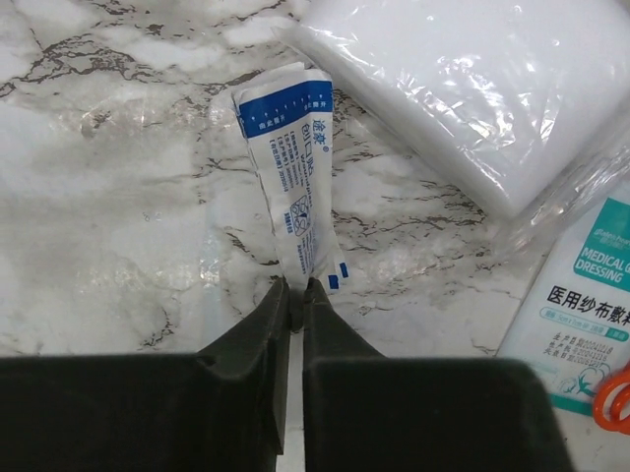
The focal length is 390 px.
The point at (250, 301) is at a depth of 0.15 meters.
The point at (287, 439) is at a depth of 0.08 meters.
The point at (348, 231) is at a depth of 0.15 meters.
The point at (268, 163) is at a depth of 0.11 meters.
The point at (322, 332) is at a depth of 0.09 meters.
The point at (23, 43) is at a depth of 0.13 meters.
